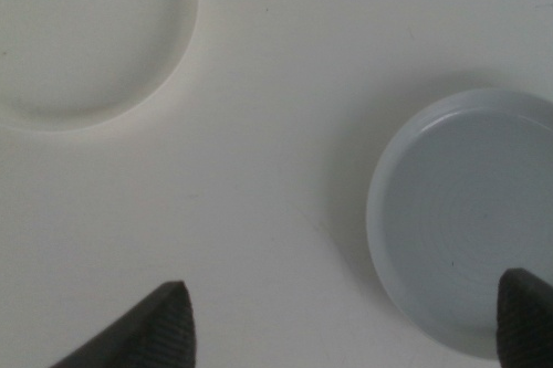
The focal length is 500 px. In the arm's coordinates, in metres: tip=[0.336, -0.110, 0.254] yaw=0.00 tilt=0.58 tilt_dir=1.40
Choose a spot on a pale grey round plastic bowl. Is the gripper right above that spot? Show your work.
Pale grey round plastic bowl: at (496, 198)
Where the gripper would land: (310, 290)
Gap right in the image ~ 0.130 m
Gap up in the image ~ 0.057 m
Image right, in the arm's axes = (cos(yaw), sin(yaw)) = (cos(0.00), sin(0.00)) = (1.000, 0.000)
Image up, in the arm's axes = (-sin(yaw), cos(yaw)) = (0.000, 1.000)
Move = gap right * image right + gap up * image up = 0.130 * (1.000, 0.000) + 0.057 * (0.000, 1.000) = (0.130, 0.057) m
Target = tip + move = (0.336, -0.110) + (0.130, 0.057) = (0.466, -0.053) m
Length of the move = sqrt(0.130**2 + 0.057**2) = 0.142 m
Lined up (within 0.02 m)? 0.142 >= 0.02, so no
